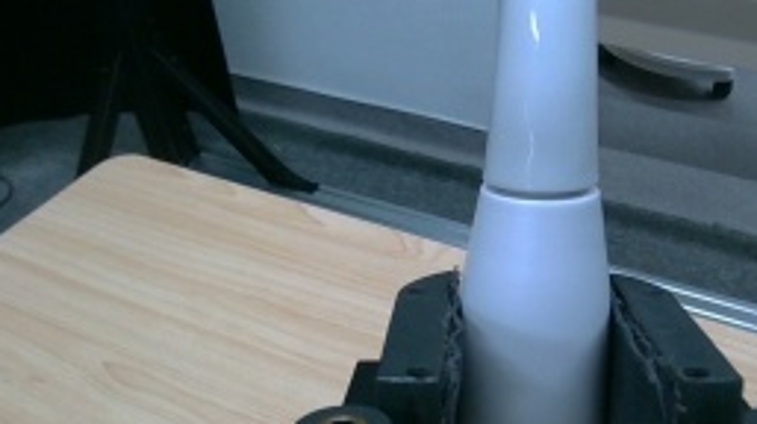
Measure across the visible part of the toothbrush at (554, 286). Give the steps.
Actual size ~ 2.1 cm
Endpoints: (460, 283), (607, 288)
Size in pixels = sqrt((607 - 460)**2 + (288 - 283)**2) = 147 px
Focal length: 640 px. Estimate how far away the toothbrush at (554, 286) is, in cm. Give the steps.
Depth = focal length * actual size / size in pixels = 640 * 2.1 / 147 = 9.1 cm
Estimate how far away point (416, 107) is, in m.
1.529
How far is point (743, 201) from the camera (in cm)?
140.6
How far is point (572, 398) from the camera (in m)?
0.092
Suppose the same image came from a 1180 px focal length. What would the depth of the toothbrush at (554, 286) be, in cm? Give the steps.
Depth = focal length * actual size / size in pixels = 1180 * 2.1 / 147 = 16.9 cm
